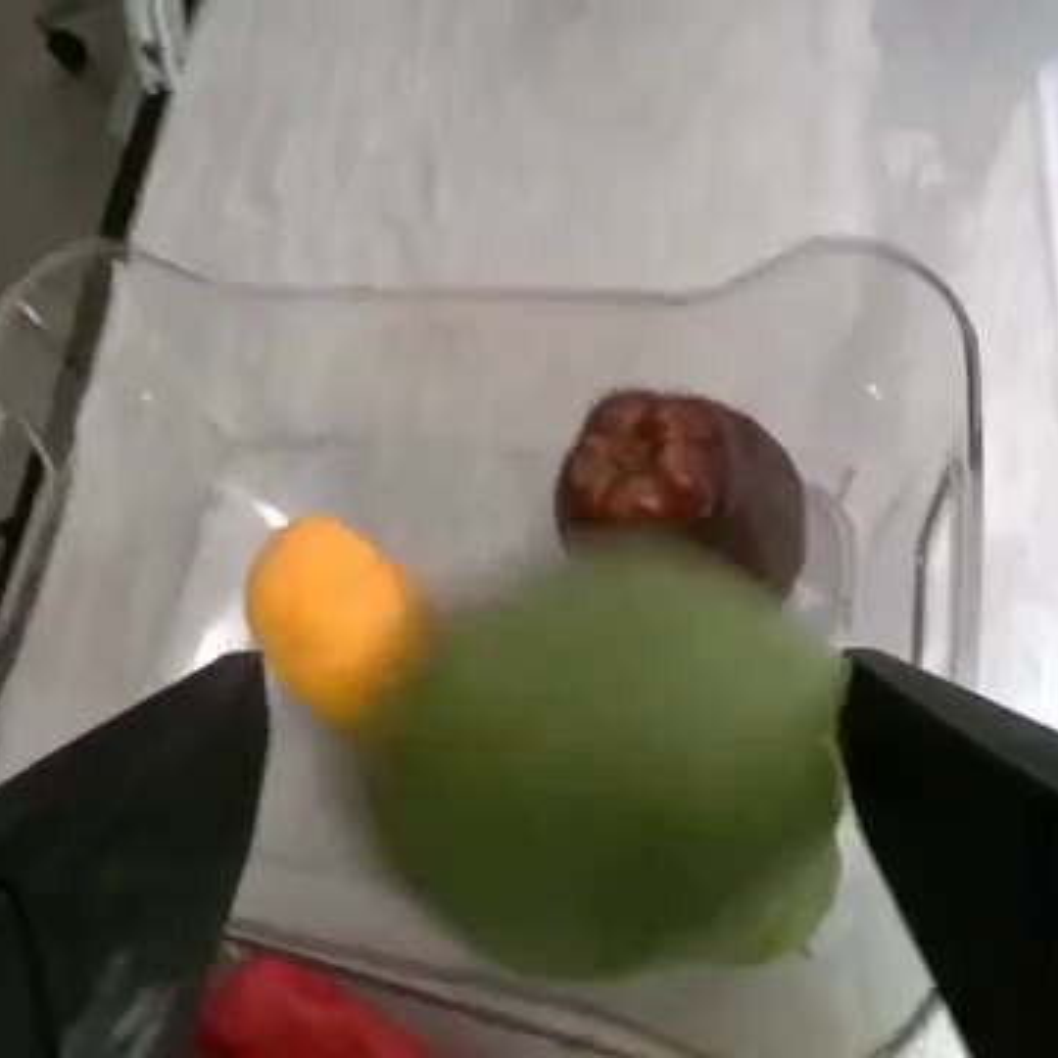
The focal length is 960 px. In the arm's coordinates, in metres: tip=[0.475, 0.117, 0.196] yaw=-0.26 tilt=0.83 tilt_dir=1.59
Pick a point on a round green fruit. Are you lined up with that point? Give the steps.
Round green fruit: pixel (606, 771)
Spot straight below the gripper: (562, 711)
Offset right in the image ≈ 0.004 m
Offset up in the image ≈ -0.007 m
Image right, in the arm's axes = (cos(yaw), sin(yaw)) = (cos(-0.26), sin(-0.26)) = (0.966, -0.257)
Image up, in the arm's axes = (-sin(yaw), cos(yaw)) = (0.257, 0.966)
Move = offset right × image right + offset up × image up = 0.004 × (0.966, -0.257) + (-0.007) × (0.257, 0.966) = (0.002, -0.008) m
Target = tip + move = (0.475, 0.117) + (0.002, -0.008) = (0.477, 0.109) m
Distance to move = √(0.002² + (-0.008)²) = 0.008 m
Lined up (within 0.02 m)? 0.008 < 0.02, so yes
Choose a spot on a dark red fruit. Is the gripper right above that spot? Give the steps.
Dark red fruit: pixel (686, 477)
Spot straight below the gripper: (562, 711)
Offset right in the image ≈ 0.012 m
Offset up in the image ≈ 0.089 m
Image right, in the arm's axes = (cos(yaw), sin(yaw)) = (cos(-0.26), sin(-0.26)) = (0.966, -0.257)
Image up, in the arm's axes = (-sin(yaw), cos(yaw)) = (0.257, 0.966)
Move = offset right × image right + offset up × image up = 0.012 × (0.966, -0.257) + 0.089 × (0.257, 0.966) = (0.034, 0.083) m
Target = tip + move = (0.475, 0.117) + (0.034, 0.083) = (0.509, 0.200) m
Distance to move = √(0.034² + 0.083²) = 0.090 m
Lined up (within 0.02 m)? 0.090 ≥ 0.02, so no
